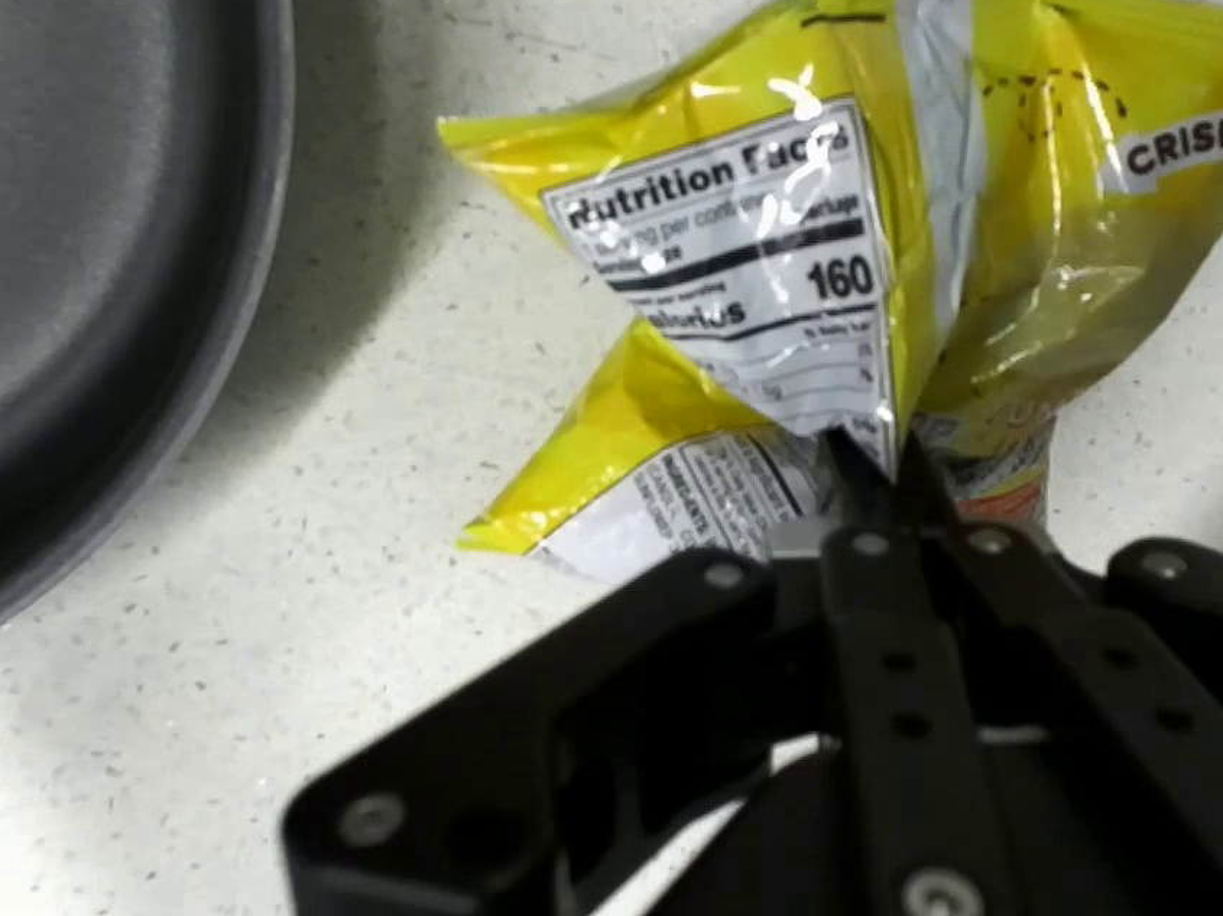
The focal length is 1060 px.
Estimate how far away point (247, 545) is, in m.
0.28
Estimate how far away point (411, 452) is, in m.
0.28
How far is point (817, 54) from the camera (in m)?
0.14
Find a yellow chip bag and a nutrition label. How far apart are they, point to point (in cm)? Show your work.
Yellow chip bag: pixel (897, 205), depth ≈ 14.0 cm
Nutrition label: pixel (730, 231), depth ≈ 14.6 cm
Offset across the image ≈ 2.2 cm
Depth offset = 14.6 − 14.0 = 0.6 cm
Straight-line distance = √(offset across the image² + depth offset²) = √(2.2² + 0.6²) = 2.3 cm
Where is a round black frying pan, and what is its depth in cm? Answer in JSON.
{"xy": [16, 32], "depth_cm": 22.4}
